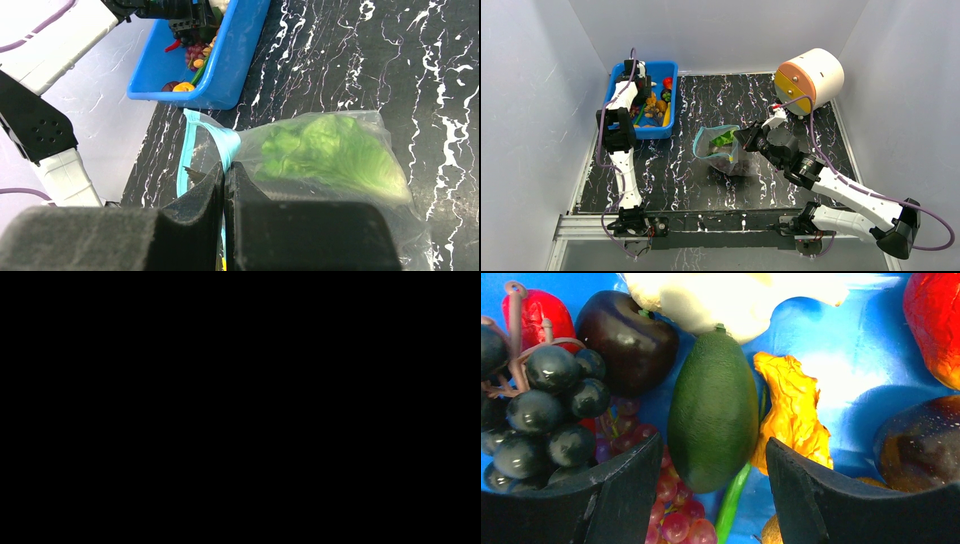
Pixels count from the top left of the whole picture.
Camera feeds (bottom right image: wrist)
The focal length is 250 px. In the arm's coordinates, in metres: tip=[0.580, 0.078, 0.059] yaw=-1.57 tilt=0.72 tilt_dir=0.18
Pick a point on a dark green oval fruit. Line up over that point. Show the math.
Dark green oval fruit: at (713, 409)
Spot straight below the gripper: (712, 441)
Error right in the picture ≈ 0.004 m
Error up in the picture ≈ 0.023 m
Picture right, in the arm's axes = (cos(yaw), sin(yaw)) = (cos(-1.57), sin(-1.57)) = (0.001, -1.000)
Picture up, in the arm's axes = (-sin(yaw), cos(yaw)) = (1.000, 0.001)
Move = error right · picture right + error up · picture up = 0.004 · (0.001, -1.000) + 0.023 · (1.000, 0.001) = (0.023, -0.004) m
New position = tip + move = (0.580, 0.078) + (0.023, -0.004) = (0.603, 0.074) m
Distance to move = √(0.023² + (-0.004)²) = 0.023 m
Lined up before moving (within 0.02 m)? 0.023 ≥ 0.02, so no
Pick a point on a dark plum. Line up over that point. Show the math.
Dark plum: at (625, 340)
Spot straight below the gripper: (712, 441)
Error right in the picture ≈ -0.043 m
Error up in the picture ≈ 0.058 m
Picture right, in the arm's axes = (cos(yaw), sin(yaw)) = (cos(-1.57), sin(-1.57)) = (0.001, -1.000)
Picture up, in the arm's axes = (-sin(yaw), cos(yaw)) = (1.000, 0.001)
Move = error right · picture right + error up · picture up = -0.043 · (0.001, -1.000) + 0.058 · (1.000, 0.001) = (0.058, 0.043) m
New position = tip + move = (0.580, 0.078) + (0.058, 0.043) = (0.638, 0.121) m
Distance to move = √(0.058² + 0.043²) = 0.072 m
Lined up before moving (within 0.02 m)? 0.072 ≥ 0.02, so no
